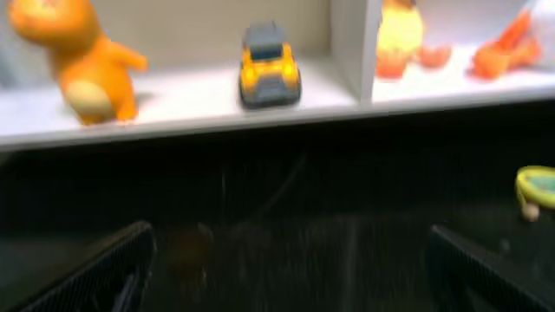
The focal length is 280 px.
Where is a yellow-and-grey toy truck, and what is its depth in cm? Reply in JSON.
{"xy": [270, 74], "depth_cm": 27.1}
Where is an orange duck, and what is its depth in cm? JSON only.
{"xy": [78, 61], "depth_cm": 26.7}
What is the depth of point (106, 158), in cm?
44.0
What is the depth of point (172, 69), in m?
0.442
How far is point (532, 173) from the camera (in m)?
0.301
